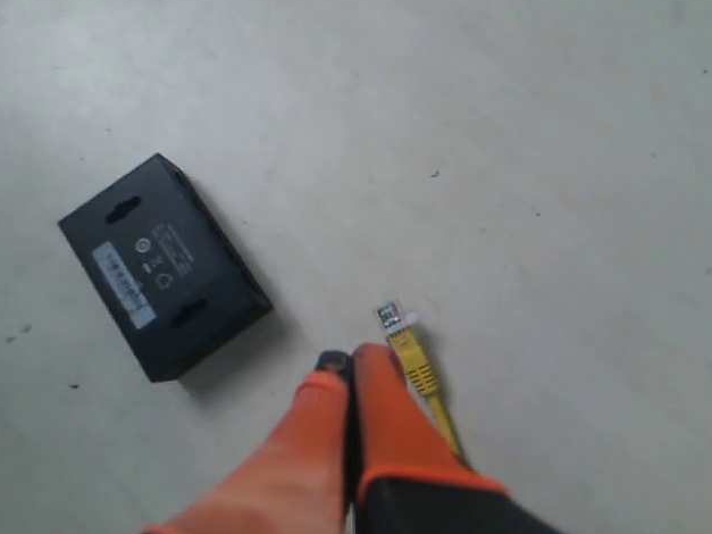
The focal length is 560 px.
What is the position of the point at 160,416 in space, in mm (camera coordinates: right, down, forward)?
(-83, 63, 244)

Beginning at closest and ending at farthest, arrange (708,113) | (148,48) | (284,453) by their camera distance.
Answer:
(284,453), (708,113), (148,48)

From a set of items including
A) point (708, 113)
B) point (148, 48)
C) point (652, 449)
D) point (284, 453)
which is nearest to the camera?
point (284, 453)

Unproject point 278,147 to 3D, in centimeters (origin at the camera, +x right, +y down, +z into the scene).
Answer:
(-3.6, -5.6, 25.8)

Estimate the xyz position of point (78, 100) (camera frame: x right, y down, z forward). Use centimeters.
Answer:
(-13.6, -8.2, 27.4)

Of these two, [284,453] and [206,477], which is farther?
[206,477]

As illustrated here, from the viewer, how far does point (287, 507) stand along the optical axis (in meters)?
0.065

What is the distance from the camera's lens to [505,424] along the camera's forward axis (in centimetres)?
22.6

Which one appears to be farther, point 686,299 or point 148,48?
point 148,48

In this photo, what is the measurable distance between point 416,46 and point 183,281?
0.154 m

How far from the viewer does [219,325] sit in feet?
0.730

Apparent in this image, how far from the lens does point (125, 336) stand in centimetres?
22.6

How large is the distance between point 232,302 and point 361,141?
9.4 centimetres

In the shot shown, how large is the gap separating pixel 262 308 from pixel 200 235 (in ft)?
0.129

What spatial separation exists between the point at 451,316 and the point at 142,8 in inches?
8.48

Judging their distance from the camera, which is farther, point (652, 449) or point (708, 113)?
point (708, 113)

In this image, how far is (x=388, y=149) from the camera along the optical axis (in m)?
0.253

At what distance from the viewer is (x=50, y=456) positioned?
24.7 centimetres

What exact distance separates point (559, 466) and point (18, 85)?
0.304 meters

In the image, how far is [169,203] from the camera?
23.3 cm

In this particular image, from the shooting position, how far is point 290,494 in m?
0.068

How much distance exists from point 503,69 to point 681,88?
0.077 meters

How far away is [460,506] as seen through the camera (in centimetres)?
6.7
